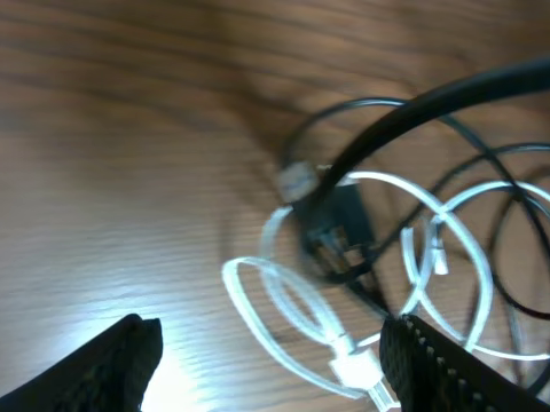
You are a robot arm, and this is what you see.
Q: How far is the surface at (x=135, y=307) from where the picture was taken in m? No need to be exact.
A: 0.19 m.
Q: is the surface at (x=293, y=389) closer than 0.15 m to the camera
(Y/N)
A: N.
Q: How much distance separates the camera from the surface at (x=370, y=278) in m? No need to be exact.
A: 0.24 m.
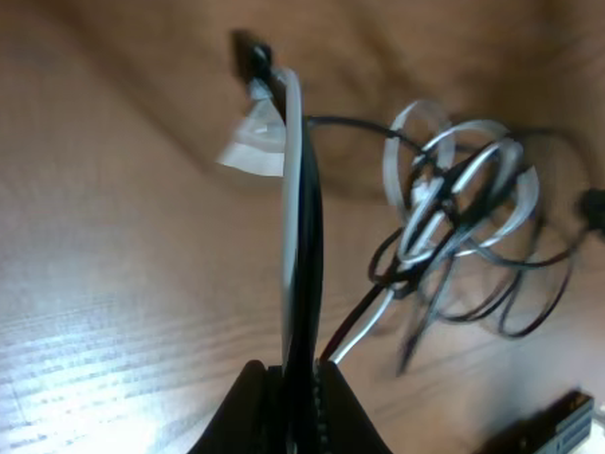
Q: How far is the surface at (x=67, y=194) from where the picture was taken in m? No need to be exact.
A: 0.20 m.
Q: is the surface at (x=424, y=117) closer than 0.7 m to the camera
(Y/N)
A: Y.
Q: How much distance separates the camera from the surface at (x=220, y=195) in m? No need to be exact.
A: 0.24 m.
